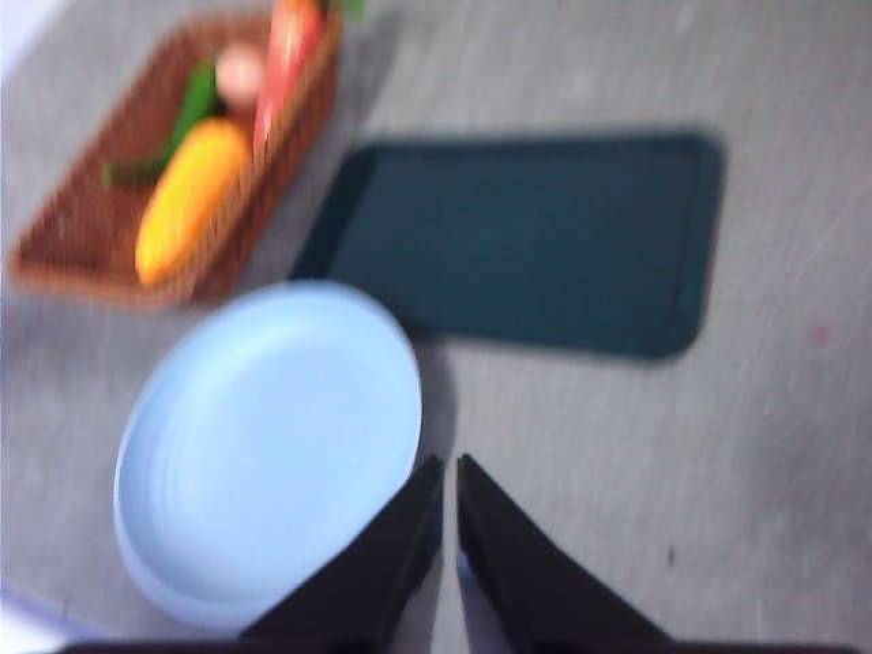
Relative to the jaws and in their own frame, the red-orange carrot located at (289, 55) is 11.6 cm to the left, 9.3 cm up and 39.3 cm forward.
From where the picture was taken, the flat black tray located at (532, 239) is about 37.7 cm away.
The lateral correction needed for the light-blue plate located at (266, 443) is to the left.
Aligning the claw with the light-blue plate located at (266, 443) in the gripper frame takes 11.1 cm to the left and 13.2 cm down.
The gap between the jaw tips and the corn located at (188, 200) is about 36.7 cm.
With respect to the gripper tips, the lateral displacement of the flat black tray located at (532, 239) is 5.2 cm to the right.
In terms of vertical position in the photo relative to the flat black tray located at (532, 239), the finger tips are further down.
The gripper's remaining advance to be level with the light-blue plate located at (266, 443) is 22.2 cm.
